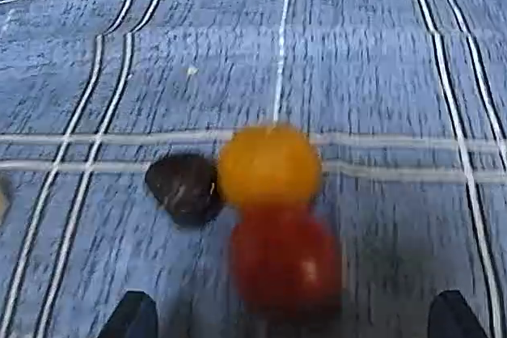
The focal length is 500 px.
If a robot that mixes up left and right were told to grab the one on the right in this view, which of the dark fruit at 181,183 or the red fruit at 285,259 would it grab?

the dark fruit

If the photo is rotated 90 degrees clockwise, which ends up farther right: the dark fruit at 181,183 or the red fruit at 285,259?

the dark fruit

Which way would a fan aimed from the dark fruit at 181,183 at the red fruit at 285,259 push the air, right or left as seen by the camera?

right

